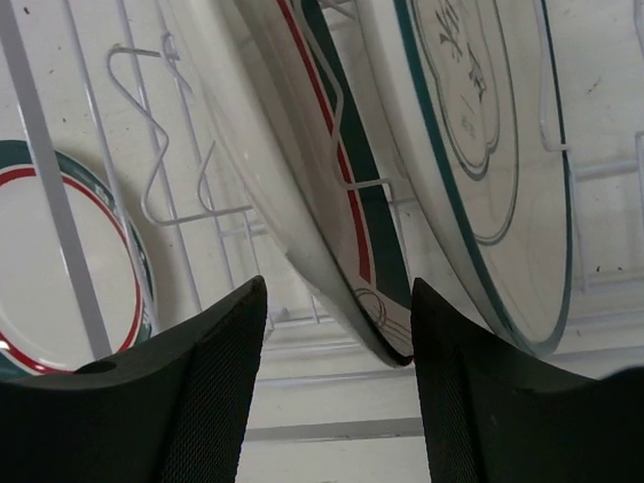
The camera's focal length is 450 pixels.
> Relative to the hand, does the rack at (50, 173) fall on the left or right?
left
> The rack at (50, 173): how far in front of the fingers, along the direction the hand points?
about 56mm
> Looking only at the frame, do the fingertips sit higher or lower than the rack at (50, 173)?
lower
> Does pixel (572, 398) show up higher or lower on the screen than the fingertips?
lower
